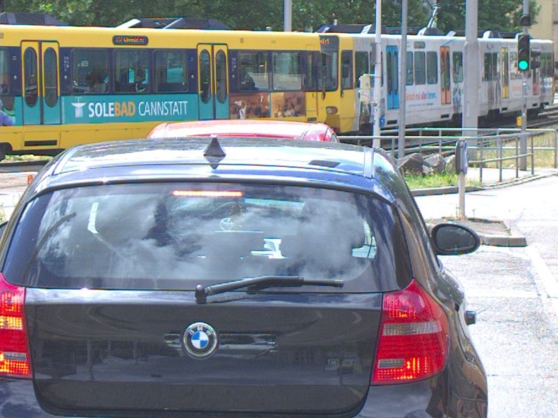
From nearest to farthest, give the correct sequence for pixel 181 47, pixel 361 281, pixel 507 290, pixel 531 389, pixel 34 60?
pixel 361 281
pixel 531 389
pixel 507 290
pixel 34 60
pixel 181 47

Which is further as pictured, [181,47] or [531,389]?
[181,47]

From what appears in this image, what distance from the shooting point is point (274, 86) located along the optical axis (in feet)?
197

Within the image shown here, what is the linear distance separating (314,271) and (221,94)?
5033 centimetres

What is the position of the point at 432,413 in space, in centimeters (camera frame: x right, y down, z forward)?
(44, 58, 611)

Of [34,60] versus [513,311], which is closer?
[513,311]

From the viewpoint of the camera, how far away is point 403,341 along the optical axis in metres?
6.62

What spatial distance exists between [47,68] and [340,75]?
43.6ft

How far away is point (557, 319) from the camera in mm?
16126

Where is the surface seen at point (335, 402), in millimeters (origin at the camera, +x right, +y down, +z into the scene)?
(159, 542, 6018)

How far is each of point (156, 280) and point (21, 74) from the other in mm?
44379

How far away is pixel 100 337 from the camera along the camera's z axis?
6043 mm

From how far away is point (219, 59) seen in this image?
5690 centimetres

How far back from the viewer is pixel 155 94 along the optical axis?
5438 centimetres

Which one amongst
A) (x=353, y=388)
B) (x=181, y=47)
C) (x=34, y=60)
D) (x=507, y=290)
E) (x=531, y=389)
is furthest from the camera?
(x=181, y=47)

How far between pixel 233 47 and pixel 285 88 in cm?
277

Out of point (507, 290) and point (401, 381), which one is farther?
point (507, 290)

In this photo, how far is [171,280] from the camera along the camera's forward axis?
6.65 metres

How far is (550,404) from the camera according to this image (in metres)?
11.5

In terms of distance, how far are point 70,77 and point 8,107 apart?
2.50 m

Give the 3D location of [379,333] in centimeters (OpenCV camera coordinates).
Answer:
(29, 36, 615)

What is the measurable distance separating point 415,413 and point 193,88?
50.3m

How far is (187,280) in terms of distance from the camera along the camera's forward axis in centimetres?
668
